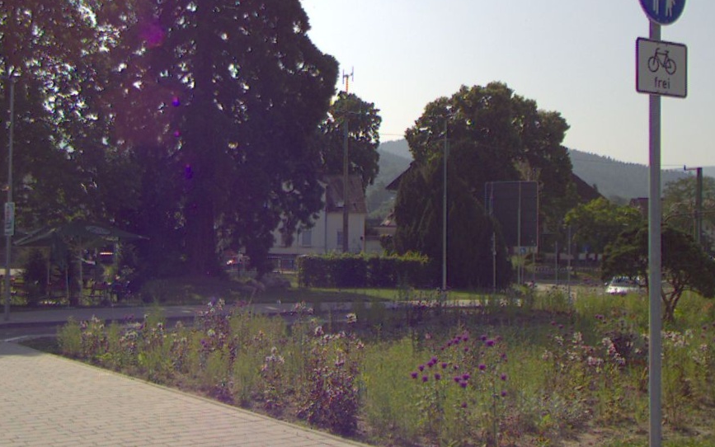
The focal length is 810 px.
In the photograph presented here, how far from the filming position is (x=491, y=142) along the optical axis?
8307 centimetres

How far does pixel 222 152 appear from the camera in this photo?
1514 inches

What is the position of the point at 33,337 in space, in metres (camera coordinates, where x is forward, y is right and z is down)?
(14.71, -6.17, 2.11)

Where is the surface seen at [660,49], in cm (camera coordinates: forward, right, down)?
(525, 174, -99)

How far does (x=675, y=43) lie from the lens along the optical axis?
208 inches

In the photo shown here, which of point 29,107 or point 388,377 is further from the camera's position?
point 29,107

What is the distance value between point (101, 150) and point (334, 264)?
20.5 m

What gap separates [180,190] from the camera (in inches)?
1519

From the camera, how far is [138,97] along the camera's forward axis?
3942 cm

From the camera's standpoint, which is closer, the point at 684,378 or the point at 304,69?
the point at 684,378

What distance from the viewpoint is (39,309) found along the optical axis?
830 inches

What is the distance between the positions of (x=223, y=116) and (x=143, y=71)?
4.62 m

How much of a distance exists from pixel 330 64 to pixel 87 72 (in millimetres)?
14070

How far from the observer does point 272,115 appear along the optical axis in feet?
132

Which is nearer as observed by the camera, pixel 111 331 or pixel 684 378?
pixel 684 378

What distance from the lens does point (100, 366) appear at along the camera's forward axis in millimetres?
10211

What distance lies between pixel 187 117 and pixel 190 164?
3.99 metres

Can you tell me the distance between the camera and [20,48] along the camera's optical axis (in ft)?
86.5

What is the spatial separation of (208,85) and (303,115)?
5.03 m

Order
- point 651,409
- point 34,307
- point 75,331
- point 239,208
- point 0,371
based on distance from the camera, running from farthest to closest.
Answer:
point 239,208 → point 34,307 → point 75,331 → point 0,371 → point 651,409

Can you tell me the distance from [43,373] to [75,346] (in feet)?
10.7

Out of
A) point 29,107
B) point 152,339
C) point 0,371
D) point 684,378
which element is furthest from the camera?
point 29,107

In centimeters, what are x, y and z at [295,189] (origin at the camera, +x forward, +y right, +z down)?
(4439, -345, -179)
